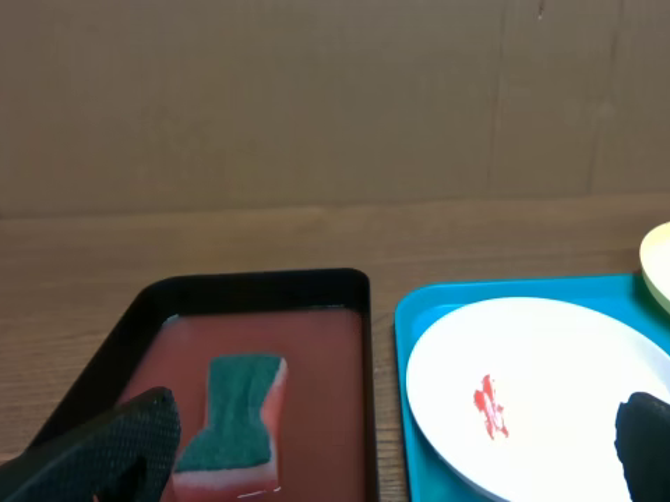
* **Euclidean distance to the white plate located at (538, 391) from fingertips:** 25.1 centimeters
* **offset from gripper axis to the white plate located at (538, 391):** right 9.7 centimeters, down 15.5 centimeters
